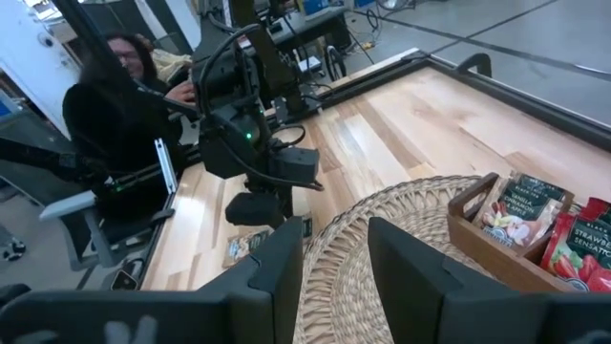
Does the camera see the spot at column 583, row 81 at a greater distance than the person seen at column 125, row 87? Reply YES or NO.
YES
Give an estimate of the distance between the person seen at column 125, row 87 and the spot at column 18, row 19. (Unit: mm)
~3998 mm
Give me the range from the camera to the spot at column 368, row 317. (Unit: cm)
I'd say 33.7 cm.
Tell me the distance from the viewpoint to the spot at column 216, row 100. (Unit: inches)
Depth: 15.1 in.
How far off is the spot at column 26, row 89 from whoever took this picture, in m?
3.403 m or so.
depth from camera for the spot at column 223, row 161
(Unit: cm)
Maybe 35.1 cm.
